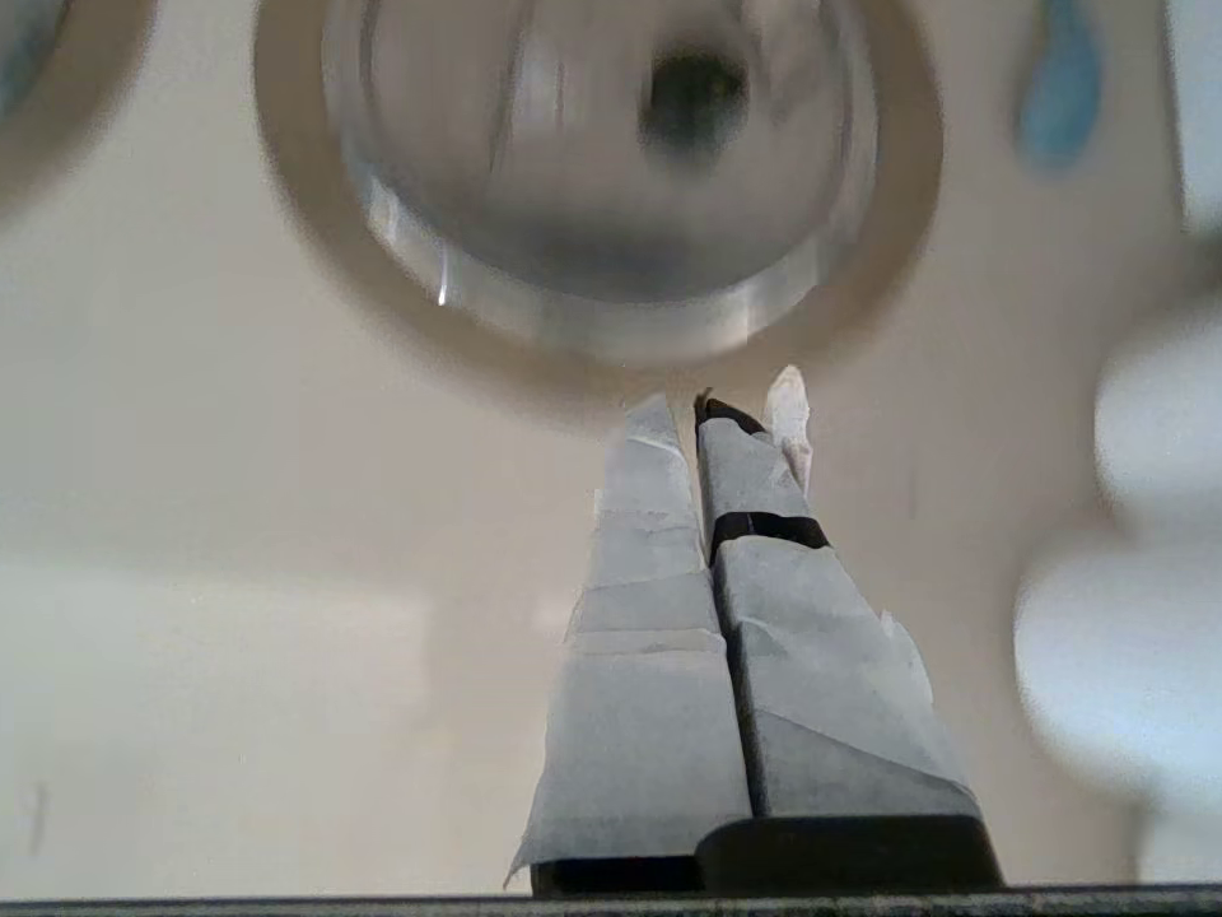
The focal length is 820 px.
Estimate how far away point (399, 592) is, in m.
0.321
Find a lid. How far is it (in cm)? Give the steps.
Location: (600, 217)
Endpoints: (353, 183), (873, 183)
Span in pixels = 873 - 353 = 520 px
True span ≈ 23.6 cm
Distance from the camera = focal length * true span / span in pixels = 820 * 23.6 / 520 = 37.2 cm
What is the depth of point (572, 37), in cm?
37.2
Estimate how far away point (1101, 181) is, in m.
0.407
